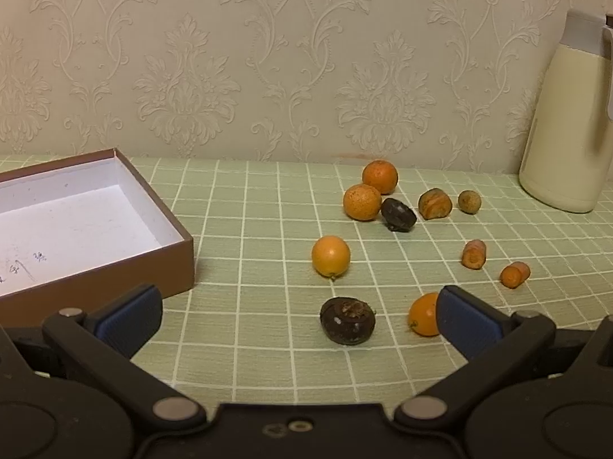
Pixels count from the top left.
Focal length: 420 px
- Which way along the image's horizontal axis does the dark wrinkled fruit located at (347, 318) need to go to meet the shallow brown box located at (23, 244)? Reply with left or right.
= left
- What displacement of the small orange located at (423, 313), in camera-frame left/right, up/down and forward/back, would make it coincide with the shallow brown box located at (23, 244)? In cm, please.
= 34.9 left; 3.8 up; 4.5 forward
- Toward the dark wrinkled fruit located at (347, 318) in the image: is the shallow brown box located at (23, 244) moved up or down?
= down
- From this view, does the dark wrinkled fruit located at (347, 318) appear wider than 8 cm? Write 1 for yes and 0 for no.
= 0
